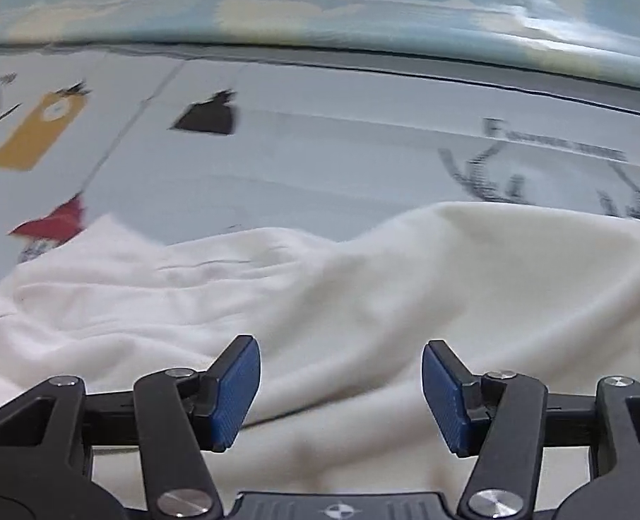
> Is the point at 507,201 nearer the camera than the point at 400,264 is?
No
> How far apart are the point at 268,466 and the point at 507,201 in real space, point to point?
25 cm
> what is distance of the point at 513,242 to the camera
27 cm
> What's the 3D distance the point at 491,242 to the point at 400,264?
5 cm
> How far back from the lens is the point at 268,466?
23 cm
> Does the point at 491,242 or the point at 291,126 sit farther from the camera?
The point at 291,126
